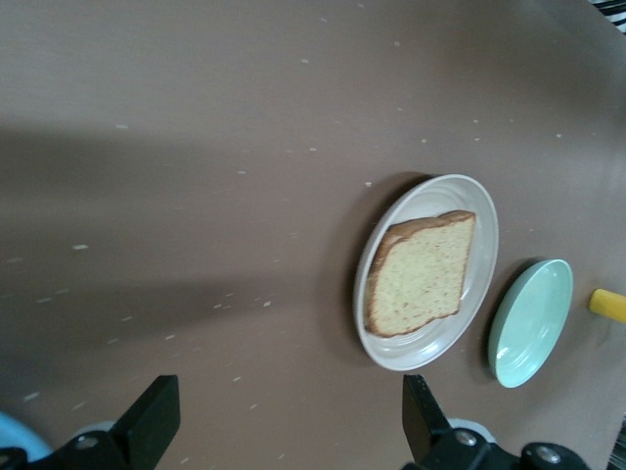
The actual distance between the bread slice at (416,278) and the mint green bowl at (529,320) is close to 325 mm.
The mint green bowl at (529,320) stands 24 mm high.
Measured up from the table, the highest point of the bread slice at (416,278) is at 27 mm.
